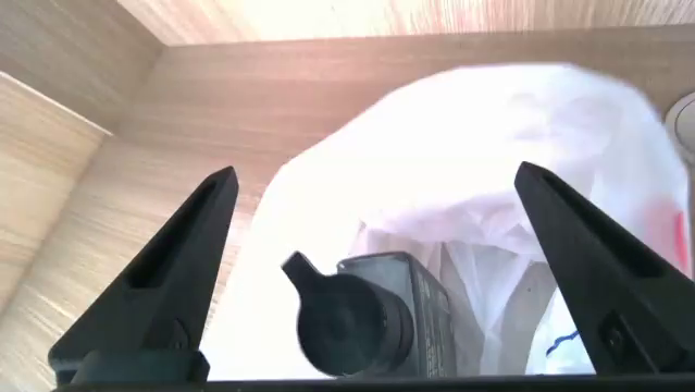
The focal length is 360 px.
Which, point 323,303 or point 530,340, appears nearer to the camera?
point 323,303

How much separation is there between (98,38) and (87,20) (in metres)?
0.020

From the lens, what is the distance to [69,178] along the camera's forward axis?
1.378ft

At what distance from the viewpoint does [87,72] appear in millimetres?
398

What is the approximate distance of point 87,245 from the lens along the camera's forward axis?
0.375 metres

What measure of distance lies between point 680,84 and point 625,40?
0.158 ft

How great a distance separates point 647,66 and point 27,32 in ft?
1.759

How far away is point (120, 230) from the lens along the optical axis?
0.365m

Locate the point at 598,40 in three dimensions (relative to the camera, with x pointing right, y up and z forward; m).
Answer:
(0.182, 0.112, 0.254)

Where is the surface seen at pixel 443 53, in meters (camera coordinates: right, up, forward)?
(0.082, 0.121, 0.302)

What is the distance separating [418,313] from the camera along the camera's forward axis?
0.126m

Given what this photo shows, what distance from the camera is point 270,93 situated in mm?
366

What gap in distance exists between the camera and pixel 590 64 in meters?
0.250

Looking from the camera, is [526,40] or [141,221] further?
[141,221]

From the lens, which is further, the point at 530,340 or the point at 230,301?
the point at 230,301

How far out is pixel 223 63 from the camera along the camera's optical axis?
0.420m

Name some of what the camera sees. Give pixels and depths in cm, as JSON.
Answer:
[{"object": "dark container", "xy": [370, 310], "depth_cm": 10.2}]

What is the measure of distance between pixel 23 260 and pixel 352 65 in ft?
1.398
